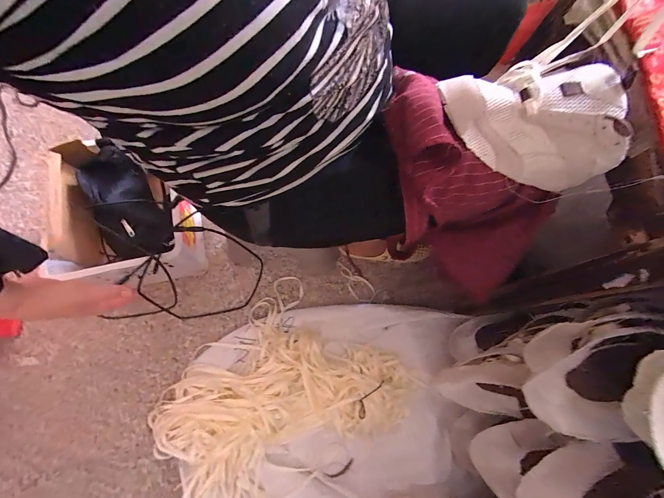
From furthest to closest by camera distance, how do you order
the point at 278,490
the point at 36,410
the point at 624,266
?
the point at 36,410
the point at 278,490
the point at 624,266

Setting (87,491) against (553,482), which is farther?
(87,491)

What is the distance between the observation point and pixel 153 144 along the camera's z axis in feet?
0.760

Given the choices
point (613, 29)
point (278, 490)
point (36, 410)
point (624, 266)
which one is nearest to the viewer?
point (613, 29)

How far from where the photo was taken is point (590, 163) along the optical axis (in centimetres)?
28.3

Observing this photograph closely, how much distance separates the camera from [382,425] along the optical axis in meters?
0.559

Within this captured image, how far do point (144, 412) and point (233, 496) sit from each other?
241 millimetres

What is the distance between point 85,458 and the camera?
542mm

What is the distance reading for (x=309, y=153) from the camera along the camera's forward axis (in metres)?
0.274

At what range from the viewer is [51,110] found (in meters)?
0.786

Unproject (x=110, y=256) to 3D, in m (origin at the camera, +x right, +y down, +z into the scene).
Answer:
(-0.496, 0.017, 0.629)

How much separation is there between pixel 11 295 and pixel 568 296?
802 millimetres

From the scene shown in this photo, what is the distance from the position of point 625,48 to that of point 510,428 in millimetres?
561

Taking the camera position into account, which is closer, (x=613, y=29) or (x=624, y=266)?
(x=613, y=29)

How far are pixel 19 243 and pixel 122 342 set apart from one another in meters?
0.347

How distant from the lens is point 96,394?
0.579 meters

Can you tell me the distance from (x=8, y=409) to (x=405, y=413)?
2.624 ft

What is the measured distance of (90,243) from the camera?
602mm

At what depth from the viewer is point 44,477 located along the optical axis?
53.2cm

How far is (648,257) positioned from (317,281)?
0.533 meters

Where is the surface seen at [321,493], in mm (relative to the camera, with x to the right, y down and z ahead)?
(-20, 455, 522)

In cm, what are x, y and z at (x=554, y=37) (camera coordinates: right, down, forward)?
(30.7, -29.2, 38.7)
